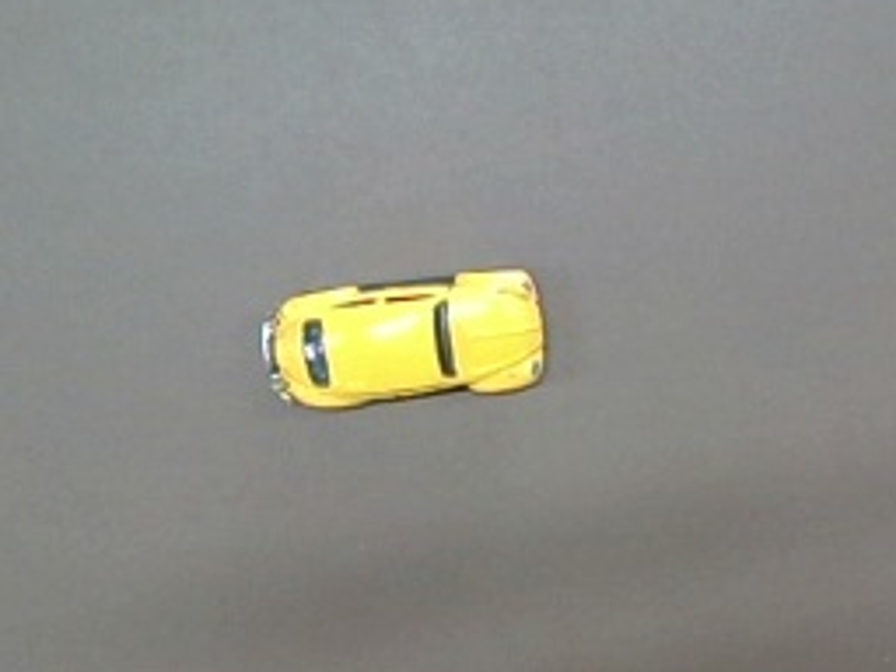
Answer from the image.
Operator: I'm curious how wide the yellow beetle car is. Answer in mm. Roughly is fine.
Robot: Approx. 44 millimetres
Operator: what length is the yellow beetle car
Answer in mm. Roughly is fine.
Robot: Approx. 111 millimetres
